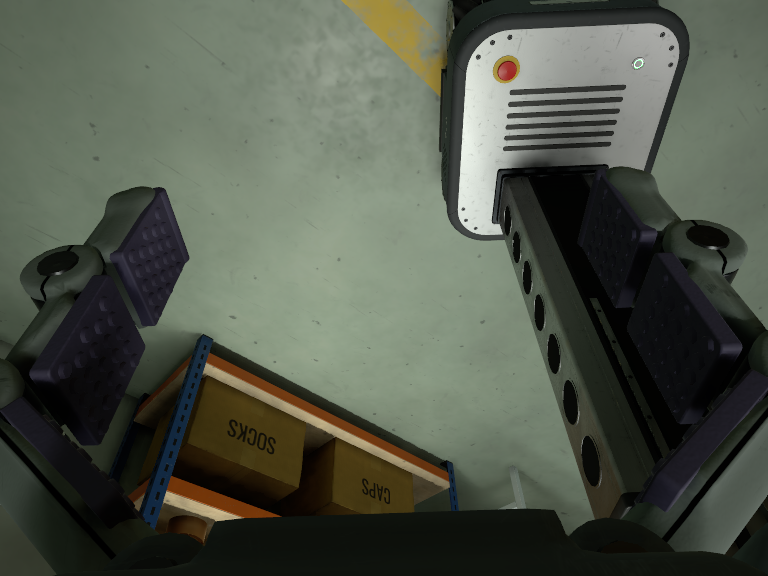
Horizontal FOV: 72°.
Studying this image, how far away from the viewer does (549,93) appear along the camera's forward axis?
0.96 meters

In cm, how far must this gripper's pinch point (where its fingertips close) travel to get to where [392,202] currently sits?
127.2

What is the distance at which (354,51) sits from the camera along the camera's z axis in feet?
3.74

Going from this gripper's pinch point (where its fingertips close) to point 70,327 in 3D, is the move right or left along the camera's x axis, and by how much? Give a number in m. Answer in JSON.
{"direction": "left", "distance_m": 0.055}

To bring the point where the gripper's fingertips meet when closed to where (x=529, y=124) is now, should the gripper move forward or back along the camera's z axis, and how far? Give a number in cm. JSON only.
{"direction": "forward", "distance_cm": 85.6}

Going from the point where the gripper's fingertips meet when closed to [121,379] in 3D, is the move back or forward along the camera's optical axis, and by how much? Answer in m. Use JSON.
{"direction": "back", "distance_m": 0.030}

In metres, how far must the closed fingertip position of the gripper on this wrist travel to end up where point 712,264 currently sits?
0.08

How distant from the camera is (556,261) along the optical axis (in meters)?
0.85

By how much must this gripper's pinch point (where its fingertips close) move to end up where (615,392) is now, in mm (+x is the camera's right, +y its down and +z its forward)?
(286, 148, 511)

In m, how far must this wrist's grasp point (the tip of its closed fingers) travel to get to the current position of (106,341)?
0.07

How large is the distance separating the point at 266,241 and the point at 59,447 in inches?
56.31

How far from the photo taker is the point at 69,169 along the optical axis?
131.4 cm

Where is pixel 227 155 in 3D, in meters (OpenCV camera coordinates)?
(-0.385, -0.326, 1.296)

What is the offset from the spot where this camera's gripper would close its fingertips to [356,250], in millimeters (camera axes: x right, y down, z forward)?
(-77, -87, 1357)

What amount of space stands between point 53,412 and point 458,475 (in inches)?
94.44

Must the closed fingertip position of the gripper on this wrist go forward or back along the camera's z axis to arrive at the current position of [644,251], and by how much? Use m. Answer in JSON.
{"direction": "back", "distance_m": 0.026}

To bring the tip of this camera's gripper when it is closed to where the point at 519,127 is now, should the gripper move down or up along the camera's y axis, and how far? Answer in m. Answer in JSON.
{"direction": "up", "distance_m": 0.284}

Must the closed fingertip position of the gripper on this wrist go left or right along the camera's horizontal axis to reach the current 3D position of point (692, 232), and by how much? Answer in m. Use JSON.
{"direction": "right", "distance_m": 0.063}

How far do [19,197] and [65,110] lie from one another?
311 millimetres

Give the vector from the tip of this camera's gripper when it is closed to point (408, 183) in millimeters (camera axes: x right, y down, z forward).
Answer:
(64, -249, 1218)
